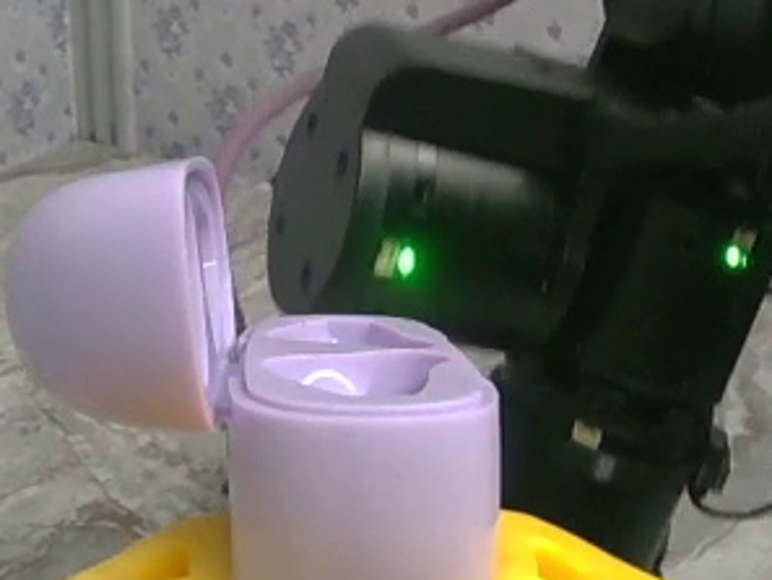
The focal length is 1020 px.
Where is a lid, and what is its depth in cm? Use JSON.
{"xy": [115, 282], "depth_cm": 7.3}
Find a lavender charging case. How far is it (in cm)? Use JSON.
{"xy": [360, 422], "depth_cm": 6.7}
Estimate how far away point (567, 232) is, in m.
0.234
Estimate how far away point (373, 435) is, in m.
0.067
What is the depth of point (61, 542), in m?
0.445
